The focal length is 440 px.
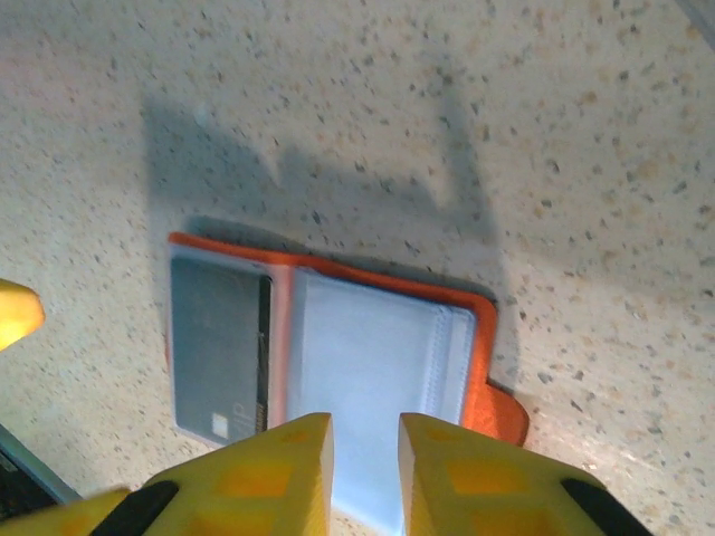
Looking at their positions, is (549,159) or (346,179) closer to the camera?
(549,159)

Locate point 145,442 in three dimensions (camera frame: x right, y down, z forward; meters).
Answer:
(-0.128, 0.102, 0.261)

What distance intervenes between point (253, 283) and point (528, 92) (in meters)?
0.118

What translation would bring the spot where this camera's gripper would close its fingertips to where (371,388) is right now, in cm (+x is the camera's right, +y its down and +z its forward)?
(0.3, 0.7, 6.4)

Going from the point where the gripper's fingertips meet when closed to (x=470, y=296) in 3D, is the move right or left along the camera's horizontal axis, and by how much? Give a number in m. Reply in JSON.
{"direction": "right", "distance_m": 0.035}

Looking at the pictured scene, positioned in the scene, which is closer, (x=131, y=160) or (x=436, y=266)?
(x=436, y=266)

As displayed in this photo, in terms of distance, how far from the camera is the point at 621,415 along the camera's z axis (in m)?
0.129

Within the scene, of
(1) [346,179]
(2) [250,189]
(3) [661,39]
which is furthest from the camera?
(2) [250,189]

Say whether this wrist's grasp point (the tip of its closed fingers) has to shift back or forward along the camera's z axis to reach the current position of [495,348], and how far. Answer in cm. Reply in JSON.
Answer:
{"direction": "forward", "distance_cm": 5.1}

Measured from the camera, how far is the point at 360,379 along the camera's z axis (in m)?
0.159

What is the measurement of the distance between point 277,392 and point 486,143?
0.125 m

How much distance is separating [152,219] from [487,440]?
19.8 centimetres

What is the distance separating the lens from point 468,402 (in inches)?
5.69

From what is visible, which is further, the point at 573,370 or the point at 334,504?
the point at 334,504

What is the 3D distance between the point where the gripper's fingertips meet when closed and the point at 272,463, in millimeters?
27

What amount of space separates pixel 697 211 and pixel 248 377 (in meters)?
0.165

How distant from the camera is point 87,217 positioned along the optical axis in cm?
24.5

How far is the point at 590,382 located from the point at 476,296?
0.042 meters

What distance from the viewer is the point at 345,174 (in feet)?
0.522

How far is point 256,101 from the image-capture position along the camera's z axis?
17.2 cm

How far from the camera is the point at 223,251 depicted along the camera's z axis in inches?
7.26

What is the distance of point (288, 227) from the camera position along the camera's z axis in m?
0.177

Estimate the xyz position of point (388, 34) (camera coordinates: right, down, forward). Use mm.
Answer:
(9, -78, 141)

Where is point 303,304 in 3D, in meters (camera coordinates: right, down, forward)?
(-0.021, 0.012, 0.165)

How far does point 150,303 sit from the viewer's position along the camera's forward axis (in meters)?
0.231

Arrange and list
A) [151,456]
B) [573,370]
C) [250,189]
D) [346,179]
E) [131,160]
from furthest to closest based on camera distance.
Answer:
[151,456] > [131,160] > [250,189] > [346,179] > [573,370]

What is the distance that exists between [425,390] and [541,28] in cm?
11.4
